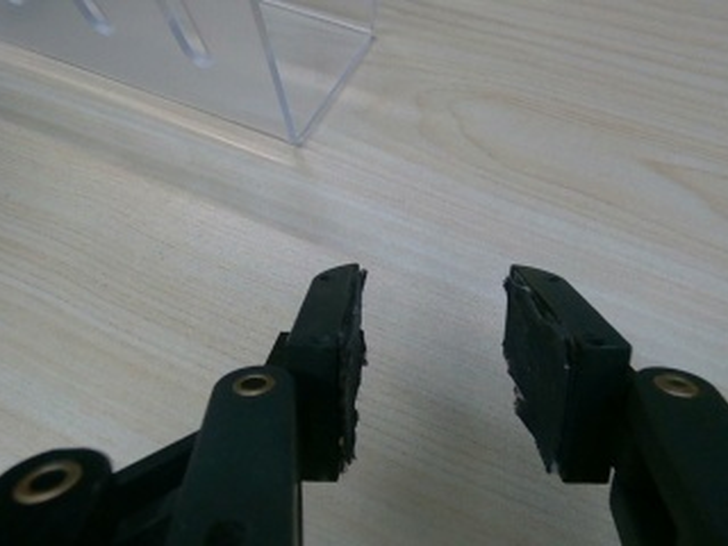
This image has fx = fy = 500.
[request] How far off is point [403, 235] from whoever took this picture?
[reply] Approximately 16.0 centimetres.
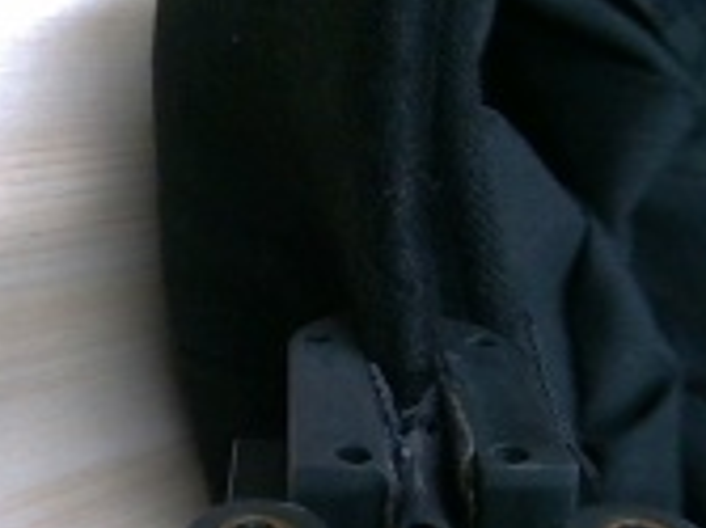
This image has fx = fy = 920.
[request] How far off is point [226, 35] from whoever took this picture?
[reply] Approximately 12.8 centimetres.
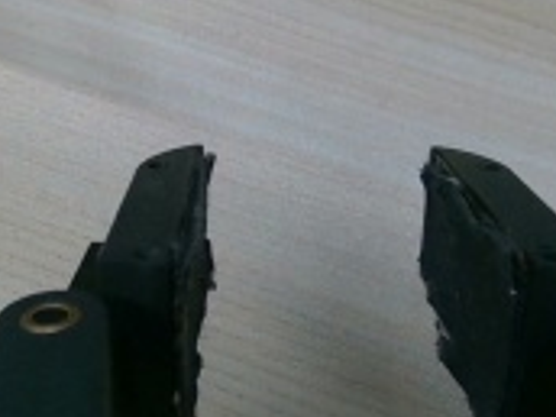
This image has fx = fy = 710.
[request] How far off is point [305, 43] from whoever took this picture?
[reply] Approximately 15.9 centimetres.
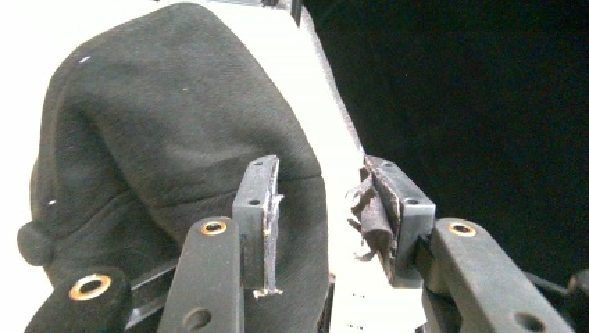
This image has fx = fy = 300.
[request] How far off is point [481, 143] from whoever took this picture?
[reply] Approximately 88.5 centimetres.
